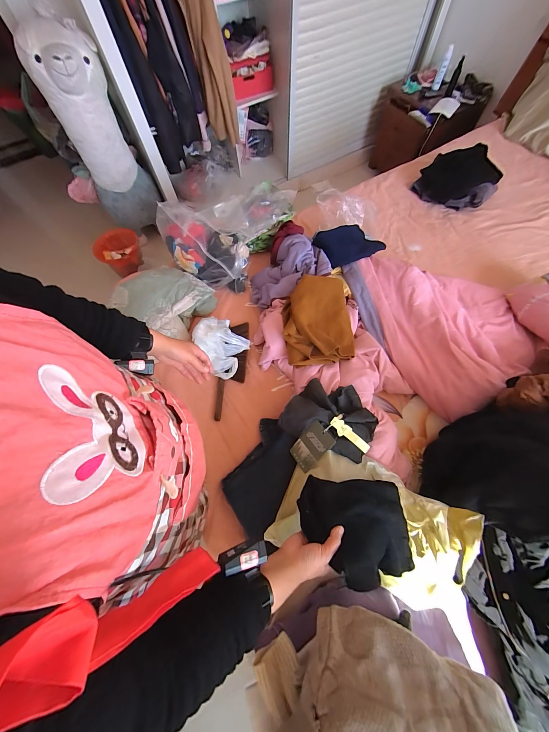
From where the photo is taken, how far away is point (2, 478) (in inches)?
6.74

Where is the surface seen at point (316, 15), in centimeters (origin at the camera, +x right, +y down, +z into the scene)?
(19.6, -164.4, 123.2)

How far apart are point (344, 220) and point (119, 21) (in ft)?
3.570

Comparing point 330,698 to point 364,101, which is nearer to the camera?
point 330,698

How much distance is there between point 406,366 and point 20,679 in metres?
0.887

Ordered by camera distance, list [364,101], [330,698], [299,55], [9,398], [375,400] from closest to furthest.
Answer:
[9,398] → [330,698] → [375,400] → [299,55] → [364,101]

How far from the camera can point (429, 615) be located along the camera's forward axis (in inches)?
25.45

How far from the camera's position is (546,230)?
1143mm

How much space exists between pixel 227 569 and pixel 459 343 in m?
0.850

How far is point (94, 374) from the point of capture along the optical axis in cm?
27.8

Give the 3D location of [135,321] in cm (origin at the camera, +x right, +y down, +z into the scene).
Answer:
(-26.2, -8.4, 49.5)

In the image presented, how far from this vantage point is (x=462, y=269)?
109.7 centimetres

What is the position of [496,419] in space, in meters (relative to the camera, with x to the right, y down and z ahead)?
(0.536, 0.130, 0.634)

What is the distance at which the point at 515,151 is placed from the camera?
1337mm

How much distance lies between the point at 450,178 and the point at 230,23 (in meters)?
1.280

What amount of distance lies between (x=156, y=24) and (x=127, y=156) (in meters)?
0.480

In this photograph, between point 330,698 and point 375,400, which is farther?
point 375,400

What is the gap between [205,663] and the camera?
0.945 feet

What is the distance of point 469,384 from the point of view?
74.4 cm

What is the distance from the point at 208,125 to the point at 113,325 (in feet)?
5.551

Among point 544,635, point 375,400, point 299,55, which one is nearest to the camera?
point 544,635

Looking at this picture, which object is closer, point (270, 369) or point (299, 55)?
point (270, 369)

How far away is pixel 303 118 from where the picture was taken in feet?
5.389
